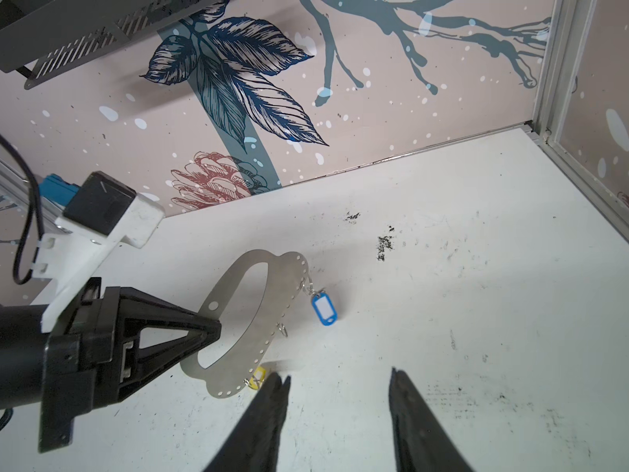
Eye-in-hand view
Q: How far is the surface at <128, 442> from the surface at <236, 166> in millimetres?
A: 498 millimetres
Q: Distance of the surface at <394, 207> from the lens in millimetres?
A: 453 millimetres
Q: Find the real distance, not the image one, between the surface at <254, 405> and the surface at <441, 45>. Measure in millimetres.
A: 560 millimetres
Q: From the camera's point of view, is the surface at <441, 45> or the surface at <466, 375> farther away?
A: The surface at <441, 45>
